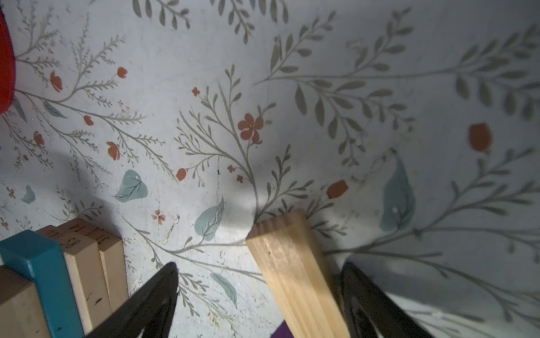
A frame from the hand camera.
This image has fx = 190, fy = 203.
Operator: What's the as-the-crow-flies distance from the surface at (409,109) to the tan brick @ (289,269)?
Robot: Approximately 79 millimetres.
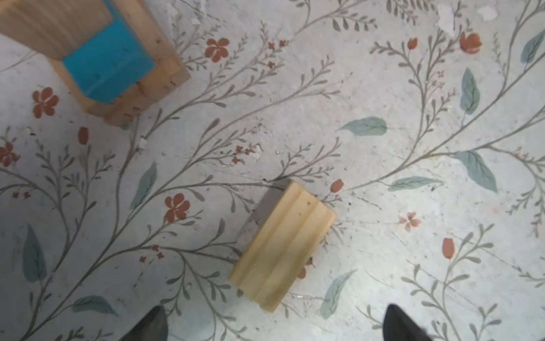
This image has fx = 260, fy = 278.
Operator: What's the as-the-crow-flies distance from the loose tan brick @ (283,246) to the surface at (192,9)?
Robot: Approximately 135 millimetres.
